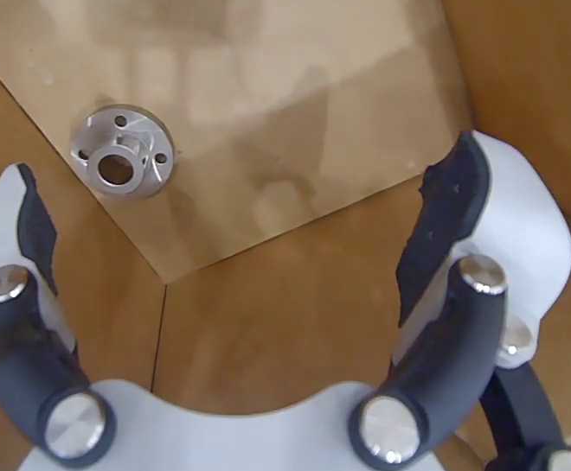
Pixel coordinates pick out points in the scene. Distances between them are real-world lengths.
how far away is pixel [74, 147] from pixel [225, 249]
roughly 111 mm
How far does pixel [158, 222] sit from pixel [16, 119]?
roughly 99 mm
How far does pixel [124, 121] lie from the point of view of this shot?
roughly 209 mm
